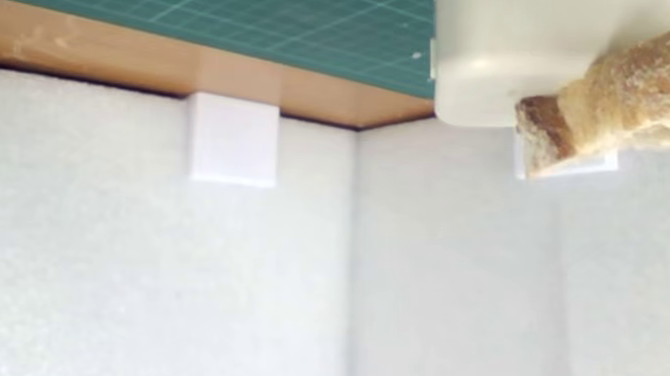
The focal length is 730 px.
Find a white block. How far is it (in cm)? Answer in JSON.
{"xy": [234, 125], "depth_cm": 56.8}
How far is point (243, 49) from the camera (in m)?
0.44
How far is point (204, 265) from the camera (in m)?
0.54
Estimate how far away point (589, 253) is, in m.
0.47
